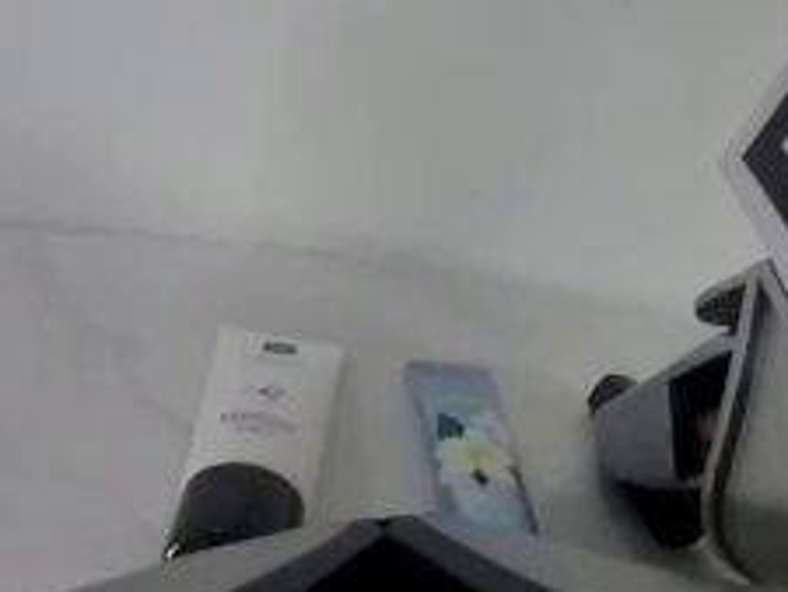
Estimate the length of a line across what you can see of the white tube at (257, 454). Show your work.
True span ≈ 3.7 cm
Opposite edges: (194, 439), (320, 469)
Span in the image = √((320 - 194)² + (469 - 439)²) = 130 px
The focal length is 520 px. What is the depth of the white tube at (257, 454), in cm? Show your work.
Depth = focal length · true span / span in the image = 520 · 3.7 / 130 = 14.8 cm
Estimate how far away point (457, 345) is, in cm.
24.2
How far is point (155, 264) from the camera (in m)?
0.259
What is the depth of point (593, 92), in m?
0.260
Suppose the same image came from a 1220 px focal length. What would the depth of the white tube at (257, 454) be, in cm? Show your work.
Depth = focal length · true span / span in the image = 1220 · 3.7 / 130 = 34.7 cm
